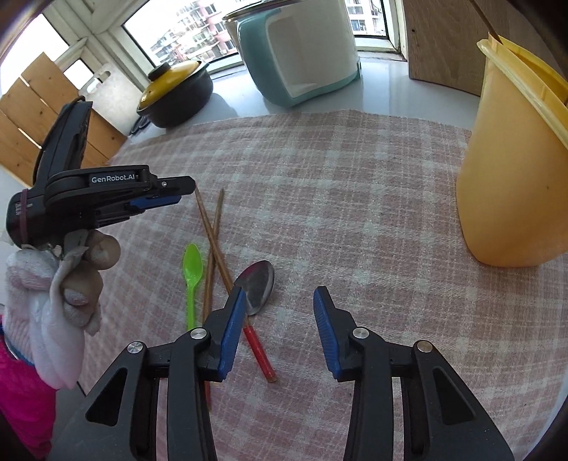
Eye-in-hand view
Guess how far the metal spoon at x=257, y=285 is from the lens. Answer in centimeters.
That's 16.4 cm.
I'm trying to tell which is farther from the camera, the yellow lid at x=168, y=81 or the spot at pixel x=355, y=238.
The yellow lid at x=168, y=81 is the farther one.
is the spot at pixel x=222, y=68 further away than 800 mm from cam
no
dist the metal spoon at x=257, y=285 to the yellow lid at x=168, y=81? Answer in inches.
Around 14.8 in.
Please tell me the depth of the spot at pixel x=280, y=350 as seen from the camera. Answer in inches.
Looks like 5.8 in.
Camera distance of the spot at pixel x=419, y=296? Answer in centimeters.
Roughly 13.0 cm from the viewpoint.
